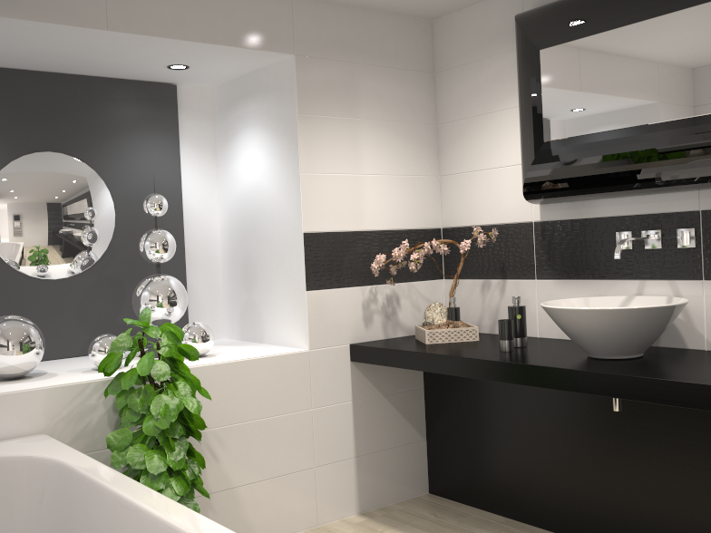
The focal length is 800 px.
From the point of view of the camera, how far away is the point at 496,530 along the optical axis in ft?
12.0

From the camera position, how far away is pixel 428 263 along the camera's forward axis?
14.1 ft

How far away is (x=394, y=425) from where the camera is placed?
413 centimetres

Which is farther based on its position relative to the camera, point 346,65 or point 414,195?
point 414,195

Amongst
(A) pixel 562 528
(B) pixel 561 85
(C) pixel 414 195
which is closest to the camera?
(B) pixel 561 85

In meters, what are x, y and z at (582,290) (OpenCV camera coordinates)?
(1.03, 0.11, 3.63)

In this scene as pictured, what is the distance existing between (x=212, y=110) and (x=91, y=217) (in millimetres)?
936

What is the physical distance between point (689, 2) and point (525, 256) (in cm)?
142

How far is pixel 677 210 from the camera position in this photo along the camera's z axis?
3229 mm

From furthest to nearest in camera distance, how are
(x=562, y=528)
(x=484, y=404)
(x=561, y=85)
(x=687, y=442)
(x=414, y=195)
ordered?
(x=414, y=195)
(x=484, y=404)
(x=562, y=528)
(x=561, y=85)
(x=687, y=442)

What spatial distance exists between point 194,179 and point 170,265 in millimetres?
491

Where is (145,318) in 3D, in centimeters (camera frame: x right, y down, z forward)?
(-81, 20, 312)

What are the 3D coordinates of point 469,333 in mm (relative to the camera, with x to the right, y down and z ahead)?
(546, 319, 3844)

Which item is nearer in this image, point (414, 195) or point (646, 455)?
point (646, 455)

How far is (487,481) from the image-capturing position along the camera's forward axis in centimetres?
392

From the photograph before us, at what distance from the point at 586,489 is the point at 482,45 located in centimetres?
219

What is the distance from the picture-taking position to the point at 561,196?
11.6 feet

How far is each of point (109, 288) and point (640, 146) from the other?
2620 mm

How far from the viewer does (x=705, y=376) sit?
102 inches

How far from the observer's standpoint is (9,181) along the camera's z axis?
149 inches

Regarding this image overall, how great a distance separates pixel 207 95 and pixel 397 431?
82.4 inches

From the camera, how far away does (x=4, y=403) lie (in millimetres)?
3018

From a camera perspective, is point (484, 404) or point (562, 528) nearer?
point (562, 528)
